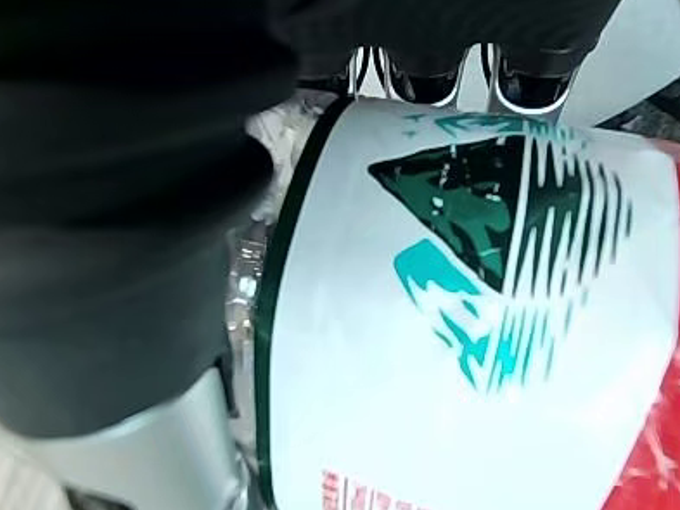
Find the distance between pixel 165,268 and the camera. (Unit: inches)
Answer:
about 2.2 in
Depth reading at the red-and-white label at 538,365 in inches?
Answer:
about 3.0 in
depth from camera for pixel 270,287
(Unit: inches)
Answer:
about 3.4 in
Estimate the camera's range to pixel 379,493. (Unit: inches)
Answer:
about 3.4 in
